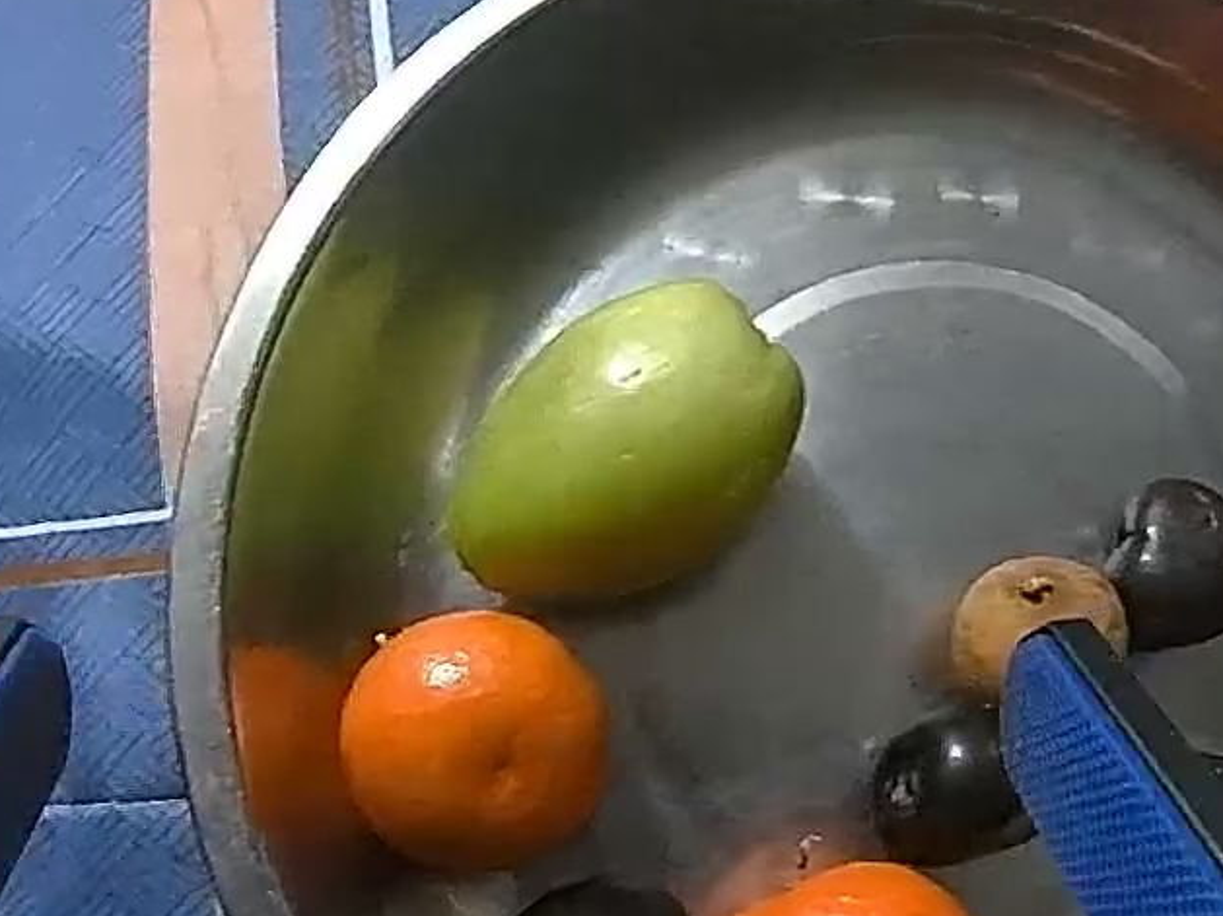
The real-world width of the green fruit @ <646, 432> is close to 2.0 in.
Of the big round shiny steel bowl @ <1068, 220> and the green fruit @ <646, 432>, the more remote from the camera is the big round shiny steel bowl.
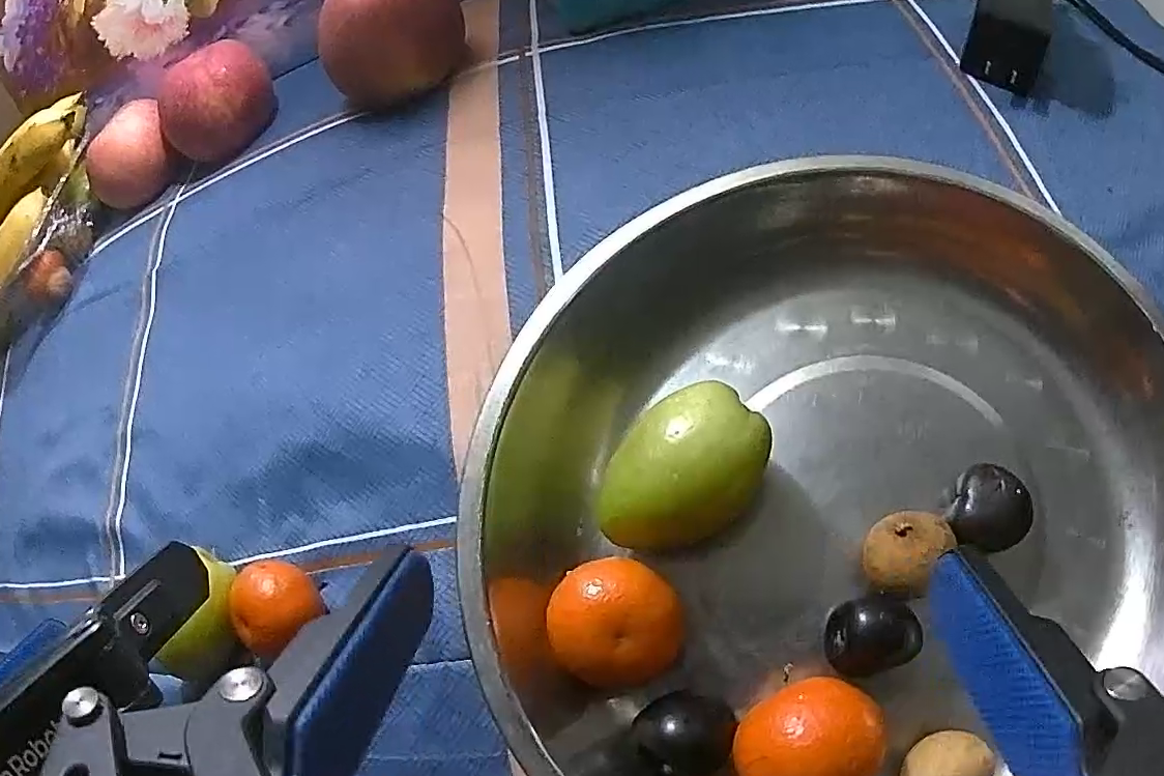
Of the big round shiny steel bowl @ <912, 323> and the green fruit @ <681, 473>, the more remote from the camera is the big round shiny steel bowl.
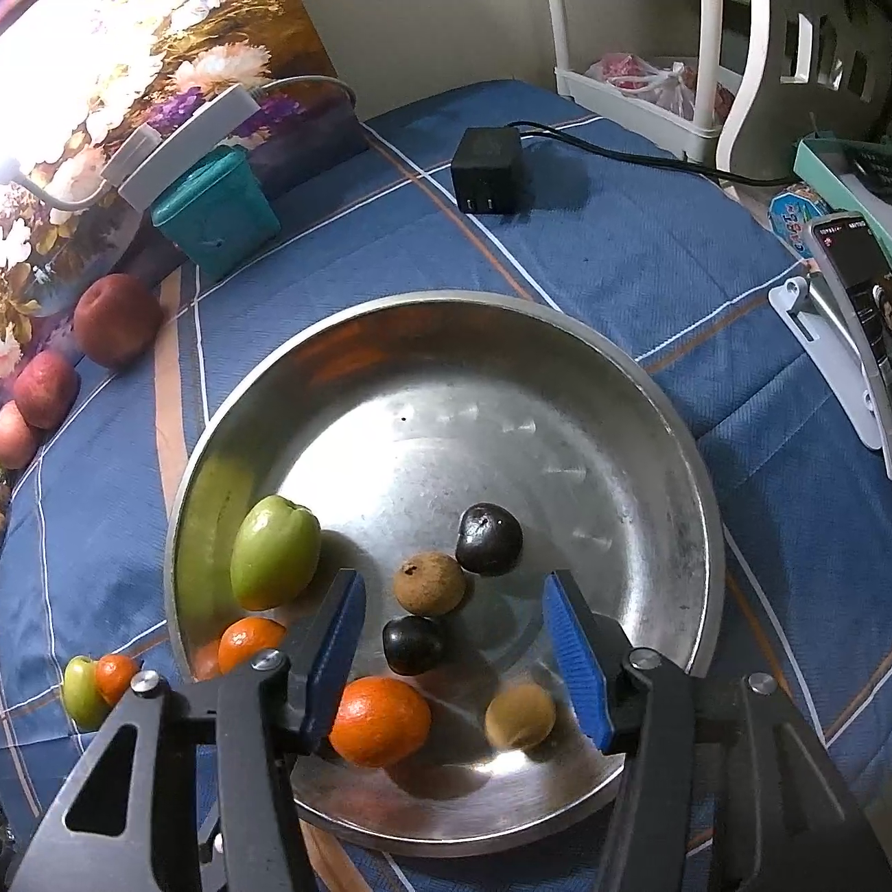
Of the brown fruit @ <427, 583> and the black power adapter @ <488, 165>, the more remote from the camera is the black power adapter.
